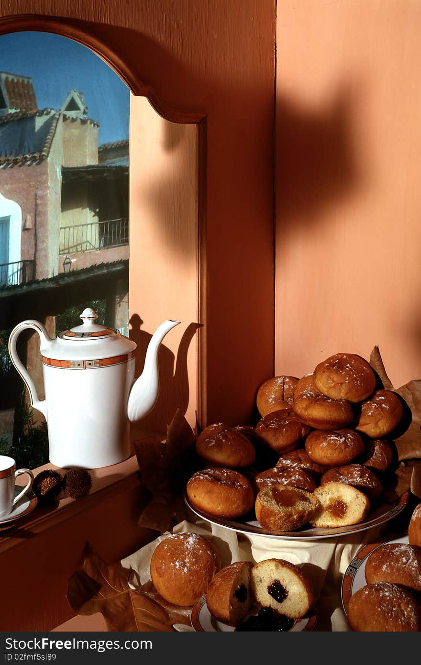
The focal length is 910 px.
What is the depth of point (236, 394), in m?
1.428
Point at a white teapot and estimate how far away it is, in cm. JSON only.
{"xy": [91, 389], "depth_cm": 116.8}
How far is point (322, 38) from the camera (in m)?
1.394
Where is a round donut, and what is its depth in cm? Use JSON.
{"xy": [183, 568], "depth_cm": 106.2}
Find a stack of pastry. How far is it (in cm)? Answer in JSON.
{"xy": [304, 451], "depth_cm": 123.0}
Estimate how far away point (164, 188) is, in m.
1.366
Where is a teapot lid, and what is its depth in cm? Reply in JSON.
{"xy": [88, 328], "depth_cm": 118.7}
